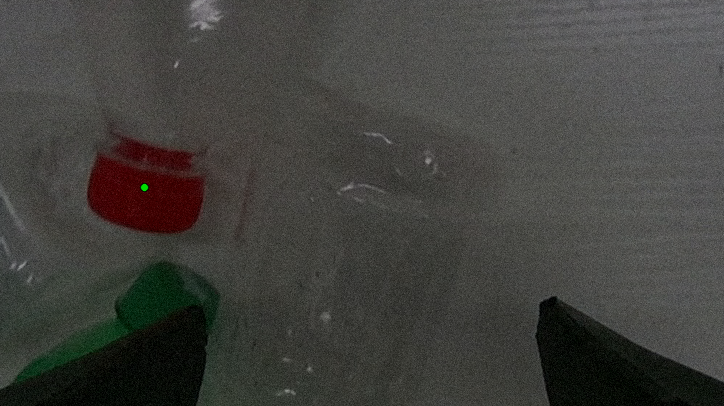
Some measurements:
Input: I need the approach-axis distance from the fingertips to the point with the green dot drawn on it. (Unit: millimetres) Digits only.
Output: 31
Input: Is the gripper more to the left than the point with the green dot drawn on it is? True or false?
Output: False
